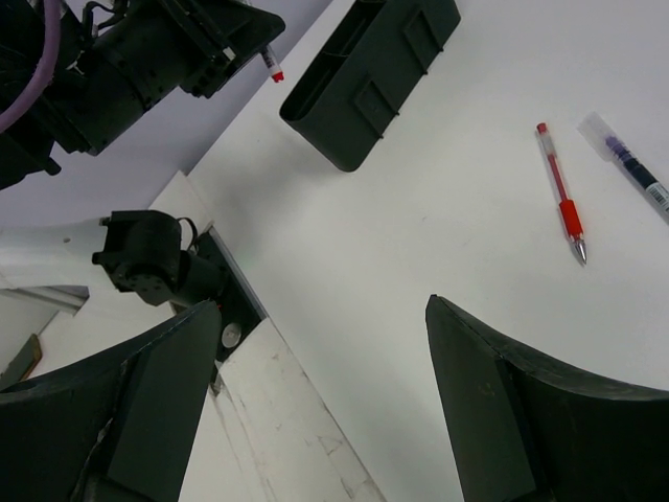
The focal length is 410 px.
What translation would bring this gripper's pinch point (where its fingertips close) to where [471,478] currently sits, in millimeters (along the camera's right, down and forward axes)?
(39, 37, -47)

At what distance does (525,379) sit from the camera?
0.251 feet

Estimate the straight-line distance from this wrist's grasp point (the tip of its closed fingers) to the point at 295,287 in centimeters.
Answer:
31.3

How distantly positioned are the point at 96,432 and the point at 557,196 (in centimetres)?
35.2

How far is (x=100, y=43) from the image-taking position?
0.274 meters

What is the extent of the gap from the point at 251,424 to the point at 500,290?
27.6 cm

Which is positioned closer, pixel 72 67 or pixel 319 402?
pixel 72 67

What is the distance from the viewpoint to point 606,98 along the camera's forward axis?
34.3 cm

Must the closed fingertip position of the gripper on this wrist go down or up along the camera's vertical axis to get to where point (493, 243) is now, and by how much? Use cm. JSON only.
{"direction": "up", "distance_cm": 2.8}

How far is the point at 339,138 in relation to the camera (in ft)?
1.444

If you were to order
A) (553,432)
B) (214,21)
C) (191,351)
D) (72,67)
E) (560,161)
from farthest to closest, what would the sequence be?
(560,161) > (214,21) > (72,67) > (191,351) > (553,432)

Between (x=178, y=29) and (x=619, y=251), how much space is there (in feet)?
1.161

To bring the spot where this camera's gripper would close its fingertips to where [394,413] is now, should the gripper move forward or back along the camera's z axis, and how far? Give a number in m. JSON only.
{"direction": "forward", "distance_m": 0.191}

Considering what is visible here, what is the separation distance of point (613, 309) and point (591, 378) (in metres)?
0.249

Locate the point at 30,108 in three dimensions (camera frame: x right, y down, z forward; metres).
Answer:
(-0.195, -0.093, 0.260)

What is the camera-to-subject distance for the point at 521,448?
74mm

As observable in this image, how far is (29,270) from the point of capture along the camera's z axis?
1.332ft

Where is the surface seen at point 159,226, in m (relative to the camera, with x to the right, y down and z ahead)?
(-0.187, -0.029, 0.434)

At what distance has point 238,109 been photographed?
2.358 ft

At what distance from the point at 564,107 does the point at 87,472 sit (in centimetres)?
41.5

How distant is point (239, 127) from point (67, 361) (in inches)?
19.08

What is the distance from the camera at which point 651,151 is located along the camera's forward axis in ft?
1.009

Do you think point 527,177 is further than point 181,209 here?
No

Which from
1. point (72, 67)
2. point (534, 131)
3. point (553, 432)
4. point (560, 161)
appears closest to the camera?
point (553, 432)

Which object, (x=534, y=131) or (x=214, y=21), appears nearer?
(x=214, y=21)

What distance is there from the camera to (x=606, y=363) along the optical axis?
271mm

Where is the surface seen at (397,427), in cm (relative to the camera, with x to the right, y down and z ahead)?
(5.0, 14.0, 33.4)
